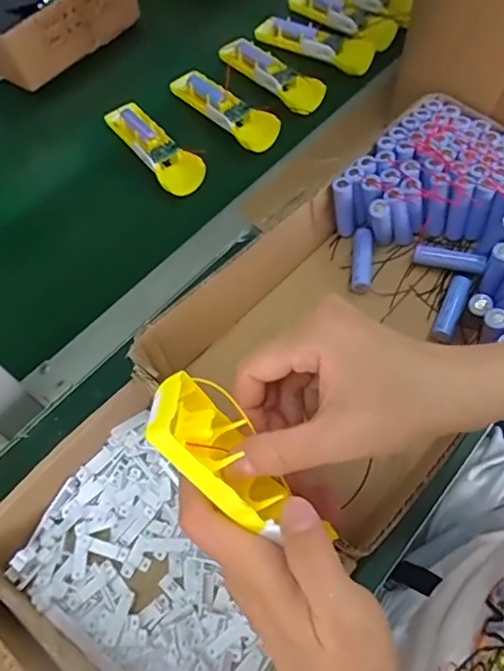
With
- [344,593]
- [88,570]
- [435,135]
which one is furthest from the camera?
[435,135]

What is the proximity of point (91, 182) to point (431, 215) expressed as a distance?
0.57m

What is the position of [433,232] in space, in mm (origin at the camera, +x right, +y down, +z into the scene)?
(183, -104, 519)

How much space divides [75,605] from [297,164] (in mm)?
457

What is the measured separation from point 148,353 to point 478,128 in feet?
1.24

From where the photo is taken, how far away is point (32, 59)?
625mm

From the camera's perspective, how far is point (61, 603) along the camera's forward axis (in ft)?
1.20

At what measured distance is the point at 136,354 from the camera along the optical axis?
1.299ft

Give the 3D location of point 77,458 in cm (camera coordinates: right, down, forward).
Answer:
(-13.0, 9.2, 38.3)

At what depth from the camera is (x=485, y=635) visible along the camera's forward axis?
0.27 metres

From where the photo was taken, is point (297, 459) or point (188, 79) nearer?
point (297, 459)

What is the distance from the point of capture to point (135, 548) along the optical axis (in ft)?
1.30

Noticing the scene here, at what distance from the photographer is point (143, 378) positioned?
0.39 metres

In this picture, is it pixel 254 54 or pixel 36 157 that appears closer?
pixel 254 54

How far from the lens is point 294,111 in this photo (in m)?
0.61

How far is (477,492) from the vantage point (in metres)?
0.55

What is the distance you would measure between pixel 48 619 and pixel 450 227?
1.574 ft

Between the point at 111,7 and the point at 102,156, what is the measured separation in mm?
218

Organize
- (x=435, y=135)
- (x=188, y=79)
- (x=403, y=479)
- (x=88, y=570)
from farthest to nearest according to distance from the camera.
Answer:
(x=188, y=79) → (x=435, y=135) → (x=88, y=570) → (x=403, y=479)

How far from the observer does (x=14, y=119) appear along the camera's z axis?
0.76 meters

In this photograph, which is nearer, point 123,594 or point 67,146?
point 123,594

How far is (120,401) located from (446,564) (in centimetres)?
32.0

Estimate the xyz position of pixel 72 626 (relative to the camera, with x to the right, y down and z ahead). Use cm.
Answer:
(-12.5, 20.3, 36.0)
